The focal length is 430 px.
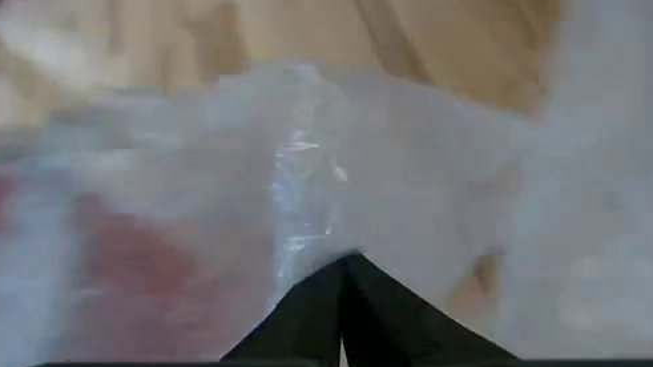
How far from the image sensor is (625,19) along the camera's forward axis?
0.194 metres

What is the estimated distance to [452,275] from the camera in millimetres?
173

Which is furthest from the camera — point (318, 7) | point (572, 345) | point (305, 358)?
point (318, 7)

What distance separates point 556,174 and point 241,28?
0.662 feet

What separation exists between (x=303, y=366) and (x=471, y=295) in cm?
14.8

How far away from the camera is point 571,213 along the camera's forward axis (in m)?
0.168

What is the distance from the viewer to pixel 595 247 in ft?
0.523

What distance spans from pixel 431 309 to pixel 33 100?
1.151ft

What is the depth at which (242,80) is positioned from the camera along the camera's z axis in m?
0.257

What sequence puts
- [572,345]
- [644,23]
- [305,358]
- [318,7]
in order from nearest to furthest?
1. [305,358]
2. [572,345]
3. [644,23]
4. [318,7]

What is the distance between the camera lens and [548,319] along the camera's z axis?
0.155 meters

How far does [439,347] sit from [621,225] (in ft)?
0.440

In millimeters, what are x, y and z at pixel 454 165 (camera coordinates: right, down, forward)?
(56, -8, 193)

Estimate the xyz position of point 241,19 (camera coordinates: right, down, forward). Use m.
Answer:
(-0.056, -0.107, 0.282)

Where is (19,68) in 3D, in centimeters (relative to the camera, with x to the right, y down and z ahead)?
(-25.3, -9.5, 34.3)

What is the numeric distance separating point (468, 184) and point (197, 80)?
17.7 centimetres

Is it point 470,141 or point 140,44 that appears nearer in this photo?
point 470,141

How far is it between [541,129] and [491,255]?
59 mm

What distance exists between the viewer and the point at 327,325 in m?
0.067

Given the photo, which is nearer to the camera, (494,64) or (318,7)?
(494,64)

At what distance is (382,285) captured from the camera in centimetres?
8.3

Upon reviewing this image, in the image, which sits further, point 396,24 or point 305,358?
point 396,24

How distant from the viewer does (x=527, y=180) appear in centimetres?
18.1
